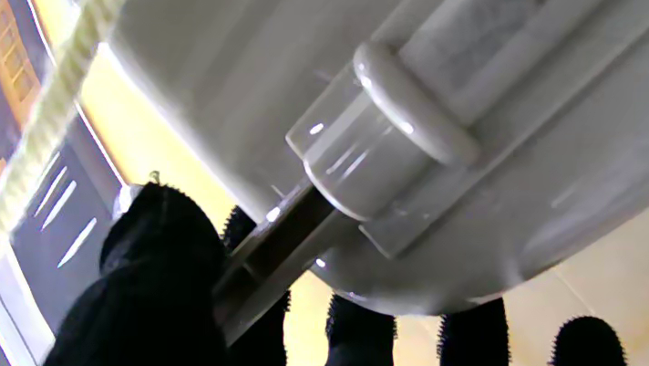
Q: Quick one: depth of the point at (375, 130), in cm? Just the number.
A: 6.9
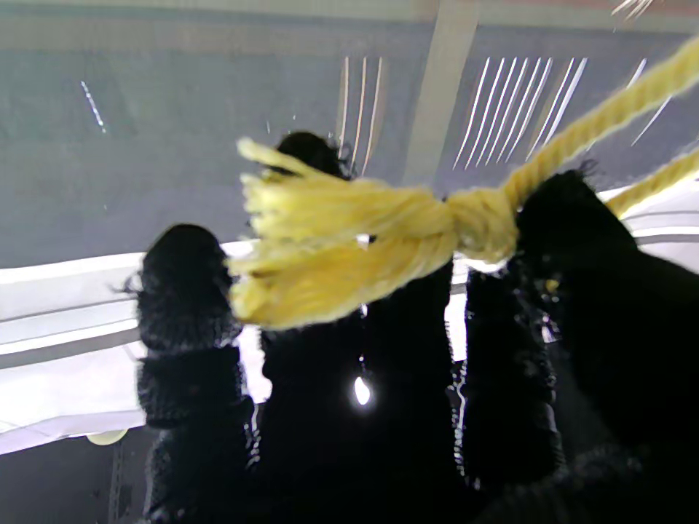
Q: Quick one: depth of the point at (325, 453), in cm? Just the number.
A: 8.8
